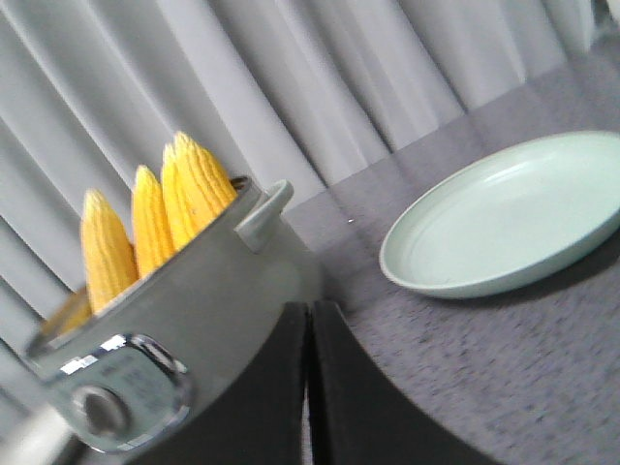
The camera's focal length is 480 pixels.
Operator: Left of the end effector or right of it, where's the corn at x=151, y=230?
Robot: Left, that's it.
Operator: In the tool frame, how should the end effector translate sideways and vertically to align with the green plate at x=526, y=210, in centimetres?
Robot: Shift 16.9 cm to the right and 5.8 cm down.
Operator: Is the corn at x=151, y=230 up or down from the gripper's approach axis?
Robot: In the gripper frame, pointing straight at the corn at x=151, y=230 requires the gripper to move down.
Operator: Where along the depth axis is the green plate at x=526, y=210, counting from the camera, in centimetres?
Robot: Estimated at 37.2 cm.
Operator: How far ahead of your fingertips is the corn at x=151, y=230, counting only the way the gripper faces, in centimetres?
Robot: Roughly 34.5 cm.
